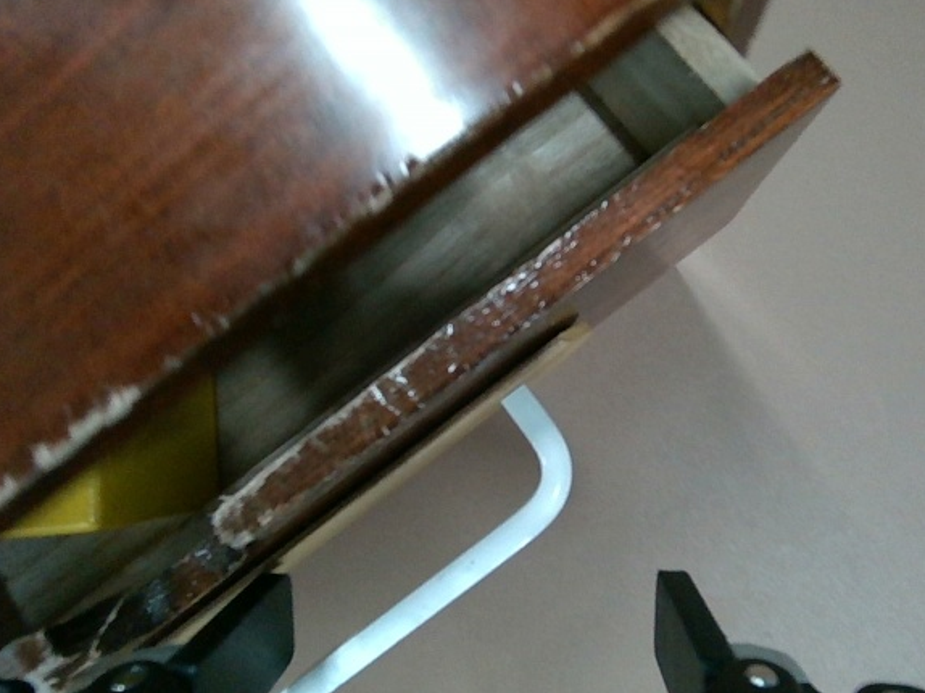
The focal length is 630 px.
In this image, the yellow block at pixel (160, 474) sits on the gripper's left.
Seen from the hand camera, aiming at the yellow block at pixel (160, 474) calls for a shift up.
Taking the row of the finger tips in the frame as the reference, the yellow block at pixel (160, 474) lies above it.
